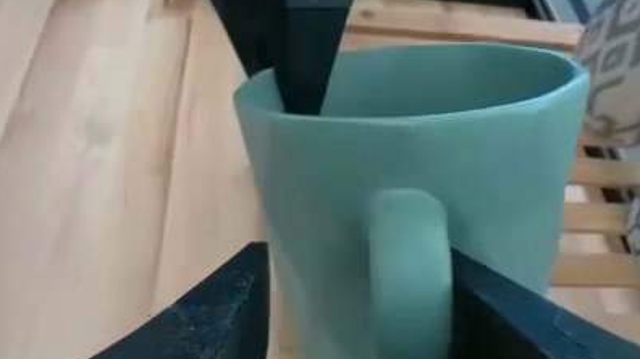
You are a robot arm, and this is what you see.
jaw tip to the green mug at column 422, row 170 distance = 1.0 inches
